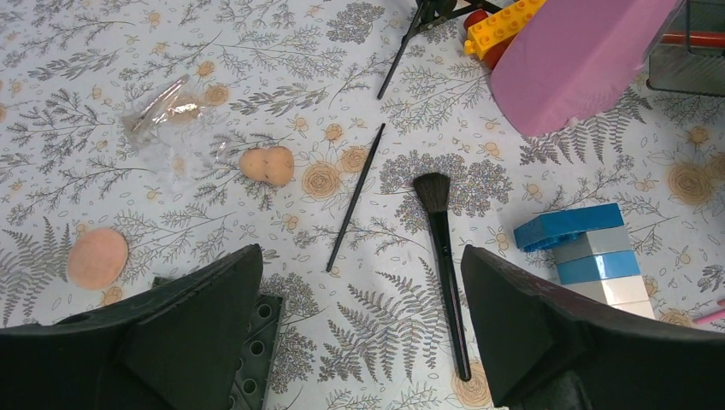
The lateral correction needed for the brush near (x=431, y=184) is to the right.
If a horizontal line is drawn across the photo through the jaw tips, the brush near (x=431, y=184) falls above it.
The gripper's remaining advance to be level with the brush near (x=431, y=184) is 165 mm.
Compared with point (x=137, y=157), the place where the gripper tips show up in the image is lower.
